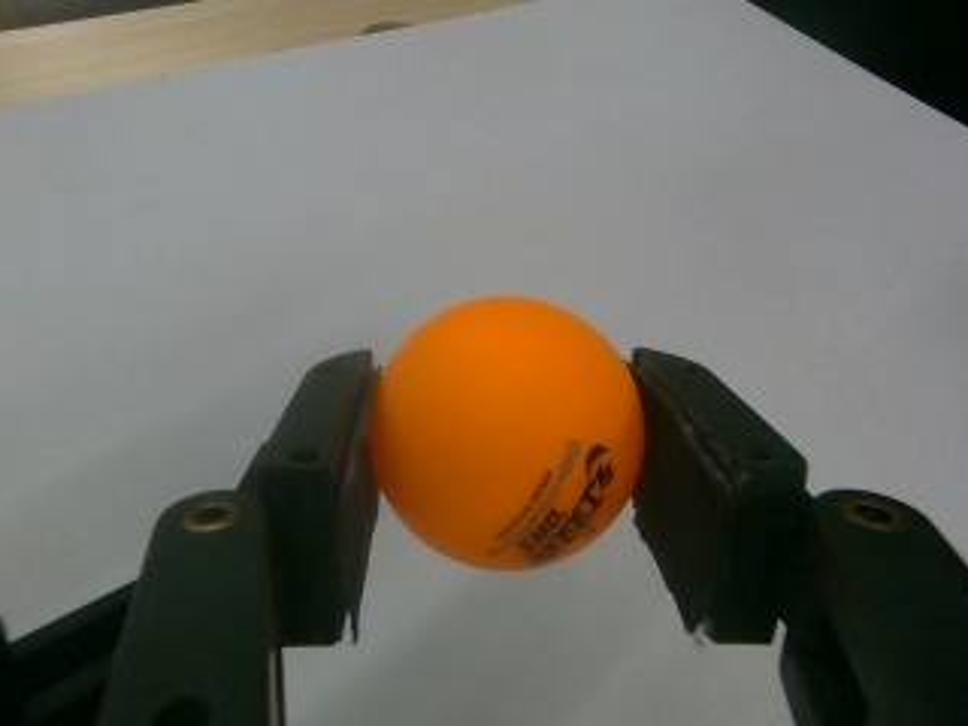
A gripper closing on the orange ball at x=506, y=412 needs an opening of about 3.3 centimeters.
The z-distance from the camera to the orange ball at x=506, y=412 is 6.9 centimeters.
